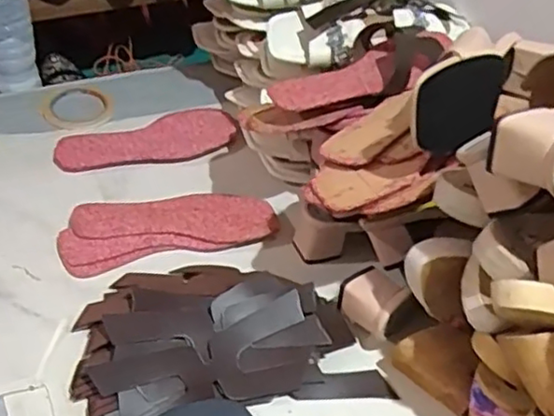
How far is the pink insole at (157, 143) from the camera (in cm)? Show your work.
Opposite edges: (56, 164), (238, 125)
Actual span ~ 25.1 cm
Span in pixels = sqrt((238 - 56)**2 + (164 - 125)**2) = 186 px
Focal length ~ 660 px
Depth = focal length * actual span / span in pixels = 660 * 25.1 / 186 = 89.1 cm
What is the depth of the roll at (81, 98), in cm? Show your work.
Opposite edges: (40, 110), (111, 107)
Actual span ~ 10.1 cm
Span in pixels = sqrt((111 - 40)**2 + (110 - 107)**2) = 71 px
Depth = focal length * actual span / span in pixels = 660 * 10.1 / 71 = 93.9 cm
